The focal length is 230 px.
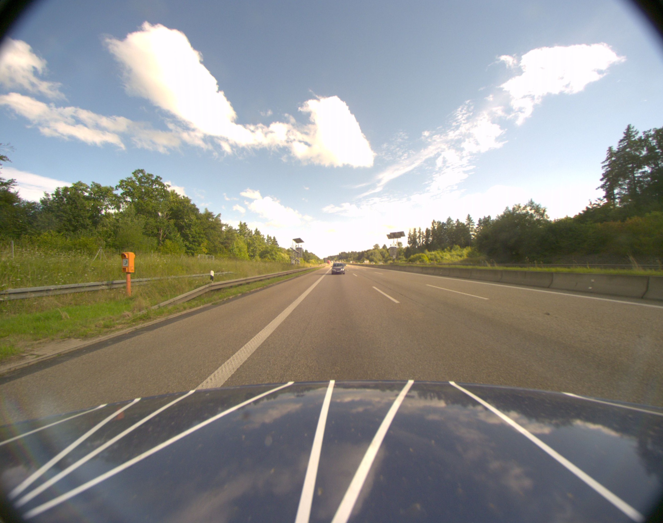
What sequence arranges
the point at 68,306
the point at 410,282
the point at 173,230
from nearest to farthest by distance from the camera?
the point at 68,306, the point at 410,282, the point at 173,230

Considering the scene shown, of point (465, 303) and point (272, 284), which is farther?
point (272, 284)

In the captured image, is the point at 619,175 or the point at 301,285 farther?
the point at 619,175

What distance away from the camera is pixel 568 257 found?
34.8 metres

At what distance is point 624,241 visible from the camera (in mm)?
27457

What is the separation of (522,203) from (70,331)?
189 feet

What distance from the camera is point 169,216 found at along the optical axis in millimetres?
63922

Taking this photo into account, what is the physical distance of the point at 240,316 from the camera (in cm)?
775

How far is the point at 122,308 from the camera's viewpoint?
8070 millimetres

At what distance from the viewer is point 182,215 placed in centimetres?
6508

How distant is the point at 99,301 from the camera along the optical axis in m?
8.68

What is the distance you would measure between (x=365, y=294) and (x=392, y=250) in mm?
38212

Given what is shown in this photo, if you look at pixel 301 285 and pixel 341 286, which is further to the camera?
pixel 301 285

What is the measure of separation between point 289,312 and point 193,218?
65.8 meters

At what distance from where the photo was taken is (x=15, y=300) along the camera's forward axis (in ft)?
22.1

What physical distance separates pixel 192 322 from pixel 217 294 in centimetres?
459

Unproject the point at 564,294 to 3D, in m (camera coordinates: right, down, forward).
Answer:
(10.27, 1.33, 10.34)

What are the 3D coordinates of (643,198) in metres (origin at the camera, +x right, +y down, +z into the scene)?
(77.40, -16.25, 58.02)

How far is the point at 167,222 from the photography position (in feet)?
182

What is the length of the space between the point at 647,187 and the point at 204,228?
11871 centimetres

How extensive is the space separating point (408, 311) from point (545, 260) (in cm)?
4387

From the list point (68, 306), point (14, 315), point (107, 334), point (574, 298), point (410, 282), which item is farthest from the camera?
point (410, 282)

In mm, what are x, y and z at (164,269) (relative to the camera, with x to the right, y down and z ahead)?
(-11268, 366, 15577)
